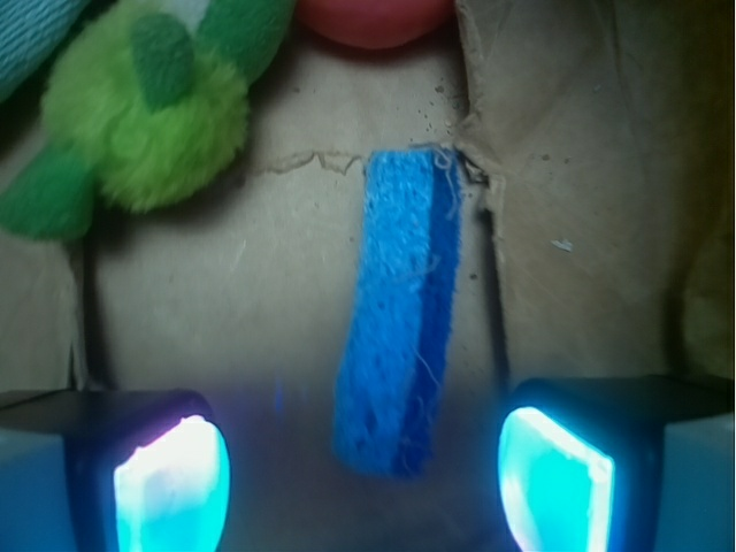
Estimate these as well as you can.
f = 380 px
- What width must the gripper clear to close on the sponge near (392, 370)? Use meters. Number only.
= 0.021
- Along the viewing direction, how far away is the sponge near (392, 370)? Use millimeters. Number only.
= 78
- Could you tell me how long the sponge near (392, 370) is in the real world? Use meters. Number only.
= 0.068
